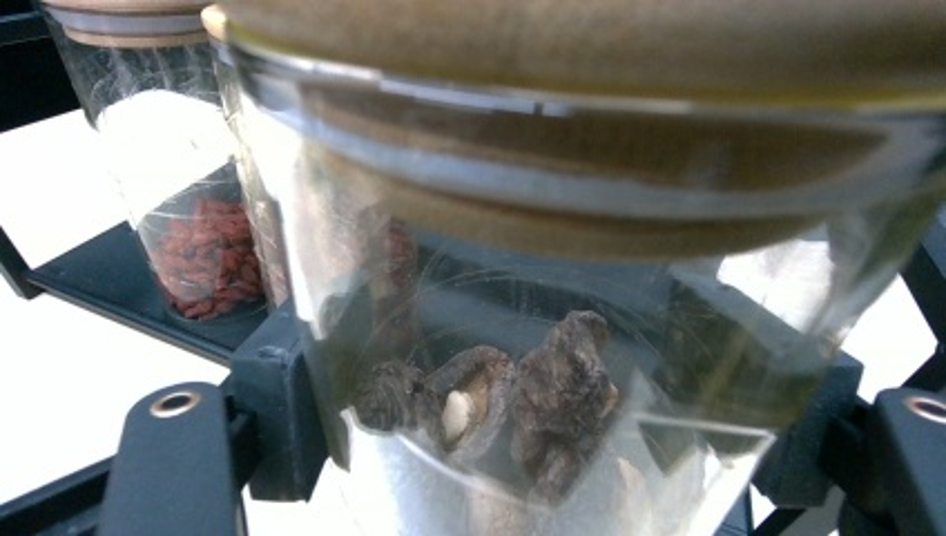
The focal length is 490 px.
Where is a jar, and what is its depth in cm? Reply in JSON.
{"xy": [132, 45], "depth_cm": 17.7}
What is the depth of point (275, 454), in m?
0.07
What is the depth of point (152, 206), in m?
0.21
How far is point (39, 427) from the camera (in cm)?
21.7
